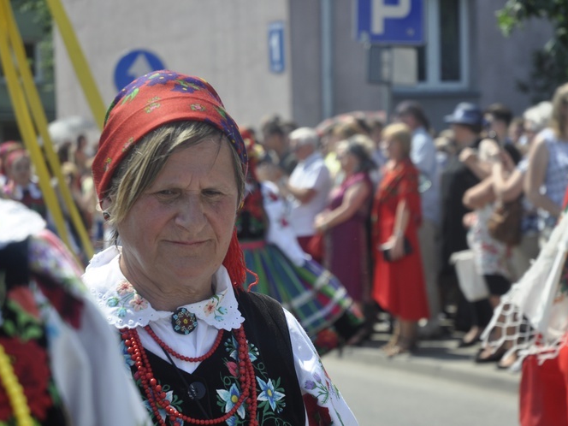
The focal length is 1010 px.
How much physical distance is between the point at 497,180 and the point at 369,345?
231cm

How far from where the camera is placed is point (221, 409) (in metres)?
2.03

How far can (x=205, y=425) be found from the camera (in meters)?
2.01

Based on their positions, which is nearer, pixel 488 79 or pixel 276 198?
pixel 276 198

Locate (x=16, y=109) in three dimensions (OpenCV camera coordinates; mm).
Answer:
(-1225, -472, 4657)

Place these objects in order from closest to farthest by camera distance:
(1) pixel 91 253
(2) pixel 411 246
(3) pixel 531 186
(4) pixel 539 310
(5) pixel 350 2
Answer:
(4) pixel 539 310 < (1) pixel 91 253 < (3) pixel 531 186 < (2) pixel 411 246 < (5) pixel 350 2

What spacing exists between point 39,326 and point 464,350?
25.4ft

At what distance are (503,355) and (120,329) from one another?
627 centimetres

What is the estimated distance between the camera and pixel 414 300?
8.40m

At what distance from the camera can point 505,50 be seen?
16.9 metres

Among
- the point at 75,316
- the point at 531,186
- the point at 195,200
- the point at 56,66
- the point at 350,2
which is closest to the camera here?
the point at 75,316

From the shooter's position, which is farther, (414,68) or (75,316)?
(414,68)

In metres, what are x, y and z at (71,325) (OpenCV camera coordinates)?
(-0.23, 0.12, 1.10)

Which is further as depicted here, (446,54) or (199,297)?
(446,54)

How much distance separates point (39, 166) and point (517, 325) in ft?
7.26

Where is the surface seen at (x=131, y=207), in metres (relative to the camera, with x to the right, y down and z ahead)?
(-0.32, -0.01, 2.11)

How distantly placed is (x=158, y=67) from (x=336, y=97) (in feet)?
24.7

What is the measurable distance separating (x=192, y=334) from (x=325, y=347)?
4.33m

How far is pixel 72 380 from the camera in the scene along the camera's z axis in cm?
110

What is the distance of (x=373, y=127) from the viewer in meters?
10.9

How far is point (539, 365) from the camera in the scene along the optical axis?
398cm

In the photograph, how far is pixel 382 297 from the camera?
28.0 feet

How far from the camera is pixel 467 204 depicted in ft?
25.5
